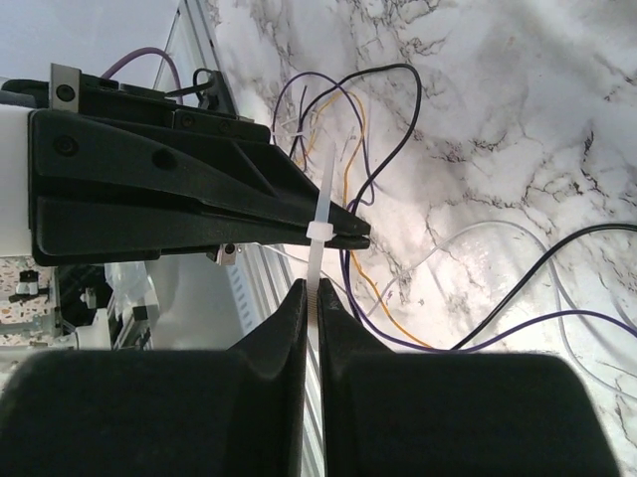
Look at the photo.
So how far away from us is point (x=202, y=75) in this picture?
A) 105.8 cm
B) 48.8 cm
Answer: B
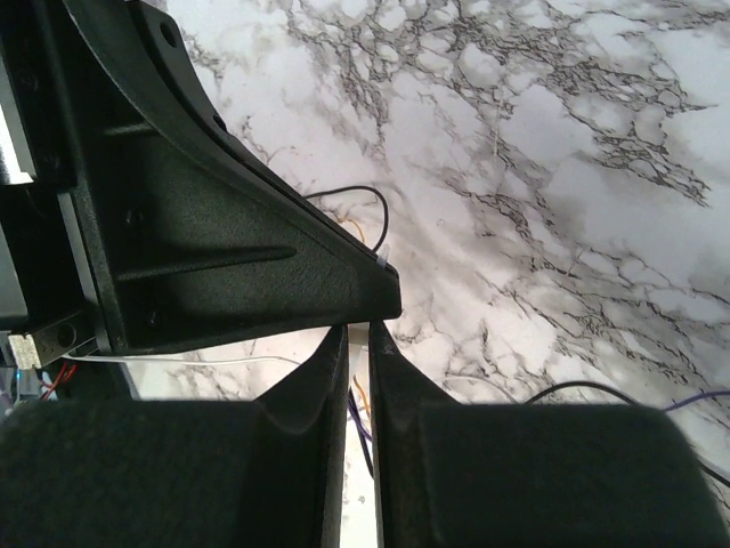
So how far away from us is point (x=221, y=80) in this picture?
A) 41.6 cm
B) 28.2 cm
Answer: A
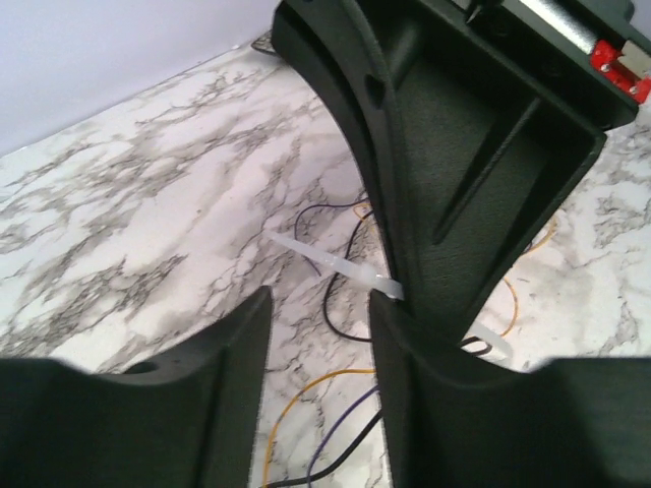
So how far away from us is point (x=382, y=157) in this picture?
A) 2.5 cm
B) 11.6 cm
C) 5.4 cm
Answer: B
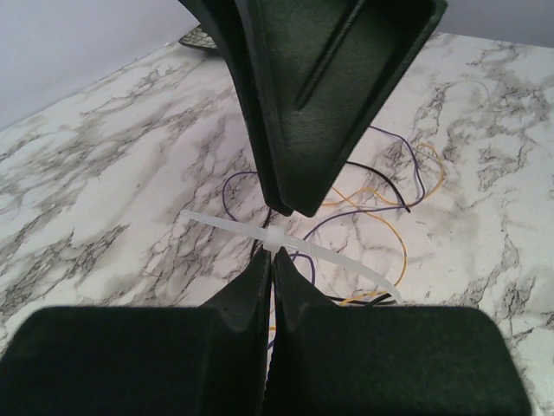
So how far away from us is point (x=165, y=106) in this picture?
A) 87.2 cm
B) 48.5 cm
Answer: B
